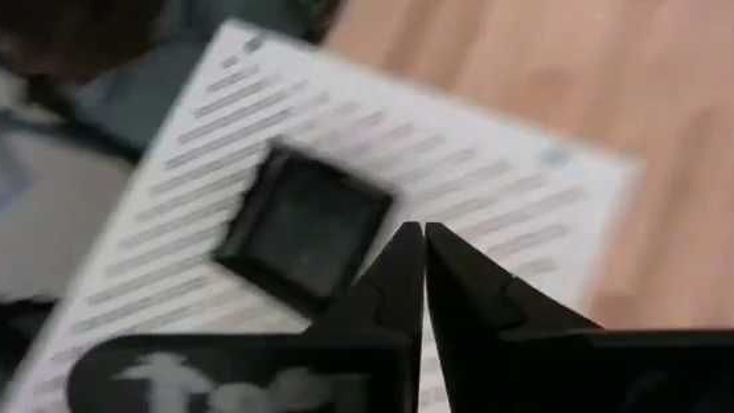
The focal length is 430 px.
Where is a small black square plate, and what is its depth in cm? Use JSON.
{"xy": [308, 220], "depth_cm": 19.2}
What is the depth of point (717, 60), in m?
0.323
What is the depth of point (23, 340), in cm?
42.0
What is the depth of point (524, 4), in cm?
37.7
